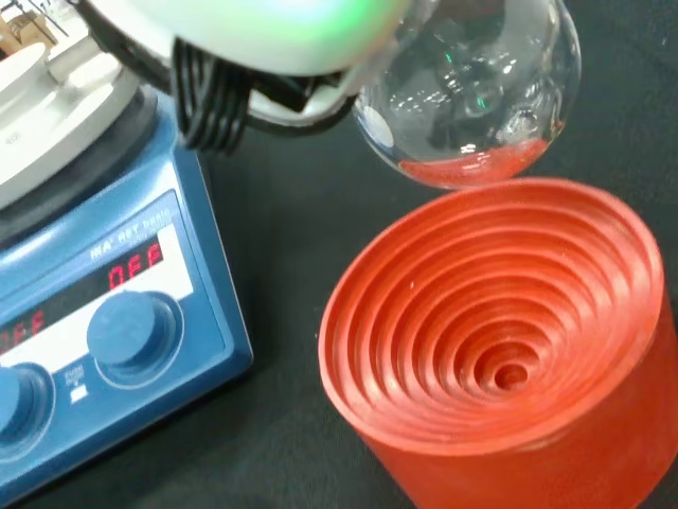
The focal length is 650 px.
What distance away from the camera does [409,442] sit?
154mm

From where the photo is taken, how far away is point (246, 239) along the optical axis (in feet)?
1.139

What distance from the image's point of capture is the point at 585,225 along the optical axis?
0.183 m

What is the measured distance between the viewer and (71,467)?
0.866 feet

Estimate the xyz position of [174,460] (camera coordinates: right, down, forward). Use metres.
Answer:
(-0.066, 0.081, 0.256)

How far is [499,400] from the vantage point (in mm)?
176

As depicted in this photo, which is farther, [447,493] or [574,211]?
[574,211]

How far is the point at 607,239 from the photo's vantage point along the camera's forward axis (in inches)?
6.93

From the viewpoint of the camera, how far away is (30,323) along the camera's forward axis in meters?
0.291

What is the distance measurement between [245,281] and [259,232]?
0.036 meters

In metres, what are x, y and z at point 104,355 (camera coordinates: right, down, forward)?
(-0.092, 0.039, 0.252)

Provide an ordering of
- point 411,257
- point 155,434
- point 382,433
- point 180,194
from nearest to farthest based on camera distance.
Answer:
point 382,433 → point 411,257 → point 155,434 → point 180,194

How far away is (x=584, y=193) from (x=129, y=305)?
17.4cm

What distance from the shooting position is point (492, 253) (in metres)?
0.203

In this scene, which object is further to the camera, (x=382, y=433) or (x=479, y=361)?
(x=479, y=361)

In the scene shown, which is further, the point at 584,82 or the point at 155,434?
the point at 584,82

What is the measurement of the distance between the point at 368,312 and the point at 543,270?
0.055 meters

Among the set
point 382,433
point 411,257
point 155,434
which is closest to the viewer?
point 382,433

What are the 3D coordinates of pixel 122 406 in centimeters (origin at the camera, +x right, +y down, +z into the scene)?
(-8.6, 5.9, 25.5)

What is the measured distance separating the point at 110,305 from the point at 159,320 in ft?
0.076

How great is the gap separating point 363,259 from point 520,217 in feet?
0.165

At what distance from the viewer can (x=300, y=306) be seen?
287mm

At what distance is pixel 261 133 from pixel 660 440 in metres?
0.328
